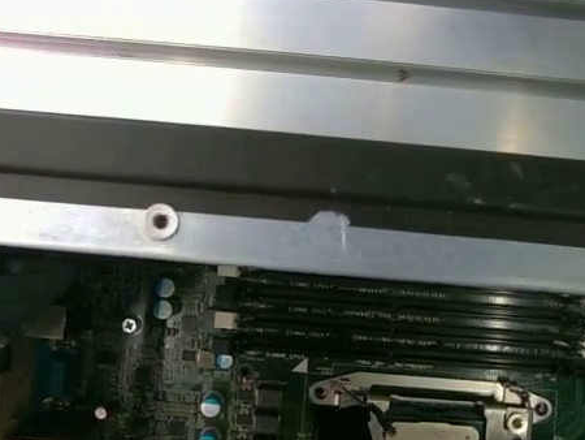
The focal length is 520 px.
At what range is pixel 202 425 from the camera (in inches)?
8.44

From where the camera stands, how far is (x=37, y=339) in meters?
0.204

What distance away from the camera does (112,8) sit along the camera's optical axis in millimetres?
249

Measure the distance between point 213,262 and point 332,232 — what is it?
0.017 metres

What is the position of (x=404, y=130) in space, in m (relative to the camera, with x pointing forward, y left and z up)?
(0.248, -0.054, 0.043)

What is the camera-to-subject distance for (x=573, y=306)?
20.7cm

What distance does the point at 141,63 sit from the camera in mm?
249

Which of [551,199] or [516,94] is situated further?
[516,94]

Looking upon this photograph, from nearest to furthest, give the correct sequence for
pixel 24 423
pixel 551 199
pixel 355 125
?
1. pixel 551 199
2. pixel 24 423
3. pixel 355 125

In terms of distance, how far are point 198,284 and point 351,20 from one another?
0.145 metres

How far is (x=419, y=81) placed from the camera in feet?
0.827

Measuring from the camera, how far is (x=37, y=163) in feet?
0.231

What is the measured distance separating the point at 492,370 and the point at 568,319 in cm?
3.8

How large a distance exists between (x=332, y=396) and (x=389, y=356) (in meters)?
0.029

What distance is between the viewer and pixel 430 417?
209mm

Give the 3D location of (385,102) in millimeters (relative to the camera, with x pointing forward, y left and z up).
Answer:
(250, -45, 57)

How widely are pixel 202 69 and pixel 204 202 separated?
19.4cm

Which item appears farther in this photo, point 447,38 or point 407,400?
point 447,38

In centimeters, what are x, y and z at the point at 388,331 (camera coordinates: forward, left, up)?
(21.5, -4.0, -4.7)

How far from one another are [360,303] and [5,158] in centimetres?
16.6

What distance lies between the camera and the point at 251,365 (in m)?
0.216

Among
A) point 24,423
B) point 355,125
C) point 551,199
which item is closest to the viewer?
point 551,199

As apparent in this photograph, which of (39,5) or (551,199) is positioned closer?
(551,199)
